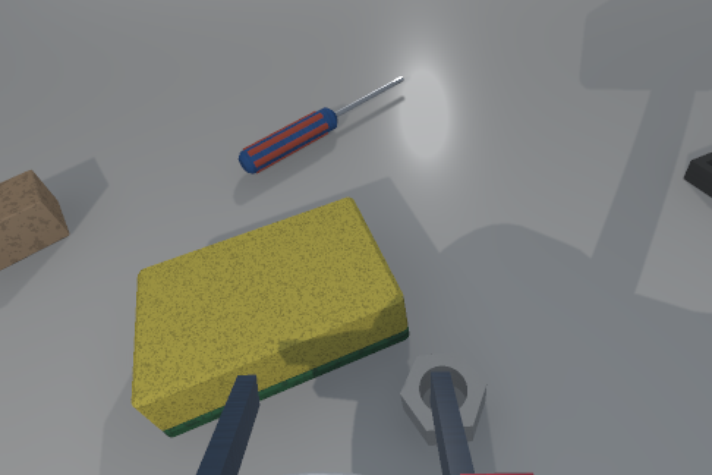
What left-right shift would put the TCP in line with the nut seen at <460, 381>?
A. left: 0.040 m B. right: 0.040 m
B
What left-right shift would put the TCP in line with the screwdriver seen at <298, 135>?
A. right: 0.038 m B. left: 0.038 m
B
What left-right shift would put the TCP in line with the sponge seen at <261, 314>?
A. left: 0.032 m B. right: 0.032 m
A
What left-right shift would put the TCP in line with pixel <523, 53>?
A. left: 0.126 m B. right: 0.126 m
B
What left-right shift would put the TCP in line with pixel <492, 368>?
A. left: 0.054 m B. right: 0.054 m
B
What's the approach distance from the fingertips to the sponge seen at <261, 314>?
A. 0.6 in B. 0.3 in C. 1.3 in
C
